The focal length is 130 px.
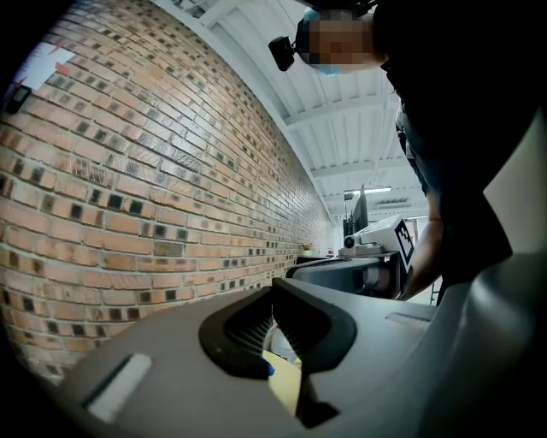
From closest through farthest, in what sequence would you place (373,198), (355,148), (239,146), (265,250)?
(239,146) → (265,250) → (355,148) → (373,198)

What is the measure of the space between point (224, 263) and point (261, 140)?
986 millimetres

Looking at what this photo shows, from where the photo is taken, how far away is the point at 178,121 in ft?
1.361

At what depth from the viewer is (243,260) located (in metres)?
0.755

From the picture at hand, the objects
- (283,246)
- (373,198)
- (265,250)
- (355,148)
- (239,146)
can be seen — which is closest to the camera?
(239,146)

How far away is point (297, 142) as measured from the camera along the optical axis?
84.58 inches

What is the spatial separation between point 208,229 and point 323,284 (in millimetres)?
574

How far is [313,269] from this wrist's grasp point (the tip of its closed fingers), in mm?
31

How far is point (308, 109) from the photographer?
4.939 feet

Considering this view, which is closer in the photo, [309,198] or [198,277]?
[198,277]

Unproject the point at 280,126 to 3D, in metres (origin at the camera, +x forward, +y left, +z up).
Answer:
(1.371, -0.087, 1.091)

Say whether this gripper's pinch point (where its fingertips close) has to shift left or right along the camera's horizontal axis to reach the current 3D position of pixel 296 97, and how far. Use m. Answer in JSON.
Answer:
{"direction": "right", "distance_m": 0.291}

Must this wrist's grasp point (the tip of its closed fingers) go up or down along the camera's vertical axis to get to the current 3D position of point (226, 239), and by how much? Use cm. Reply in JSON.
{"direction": "down", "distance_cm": 6.8}

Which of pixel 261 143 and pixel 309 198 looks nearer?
pixel 261 143

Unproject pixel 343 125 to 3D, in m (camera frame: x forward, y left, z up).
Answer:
(1.664, -1.112, 1.459)

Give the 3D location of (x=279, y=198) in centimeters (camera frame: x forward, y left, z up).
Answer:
(123.8, -5.3, 17.0)

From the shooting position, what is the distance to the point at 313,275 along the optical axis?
0.112m

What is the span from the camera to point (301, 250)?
176.5 cm

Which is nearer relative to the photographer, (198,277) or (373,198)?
(198,277)

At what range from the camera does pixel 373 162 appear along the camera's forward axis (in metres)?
2.414

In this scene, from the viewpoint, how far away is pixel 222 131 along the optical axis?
25.40 inches

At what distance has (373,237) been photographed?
16.4 centimetres

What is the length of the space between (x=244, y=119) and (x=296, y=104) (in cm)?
116.5

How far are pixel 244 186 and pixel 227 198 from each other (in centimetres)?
17.4

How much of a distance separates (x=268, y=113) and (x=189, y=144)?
3.555 feet

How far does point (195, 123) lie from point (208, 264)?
686mm

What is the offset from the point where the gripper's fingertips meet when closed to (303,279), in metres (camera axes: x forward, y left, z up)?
(0.002, -0.020, -0.005)
